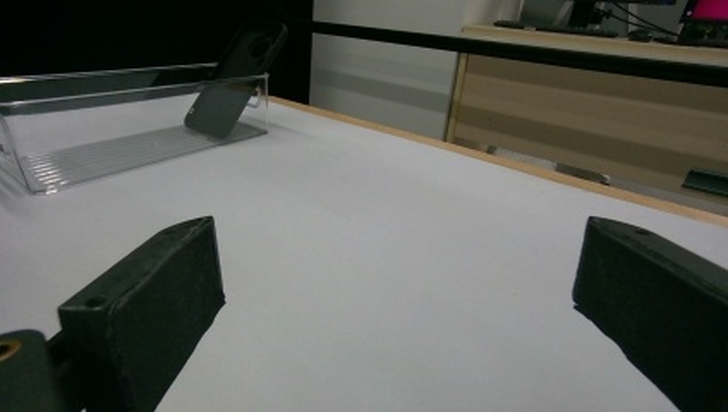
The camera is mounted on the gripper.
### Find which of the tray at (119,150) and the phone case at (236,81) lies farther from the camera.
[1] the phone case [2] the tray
[1]

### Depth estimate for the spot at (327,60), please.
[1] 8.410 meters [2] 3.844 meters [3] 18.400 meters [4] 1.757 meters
[4]

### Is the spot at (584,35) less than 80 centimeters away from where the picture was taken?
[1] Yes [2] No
[2]

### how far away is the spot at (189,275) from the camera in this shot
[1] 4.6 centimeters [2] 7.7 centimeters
[2]

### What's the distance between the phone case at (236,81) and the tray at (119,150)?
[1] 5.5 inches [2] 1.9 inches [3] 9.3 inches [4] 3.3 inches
[1]

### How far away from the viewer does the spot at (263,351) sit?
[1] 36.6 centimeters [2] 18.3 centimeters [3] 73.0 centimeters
[2]

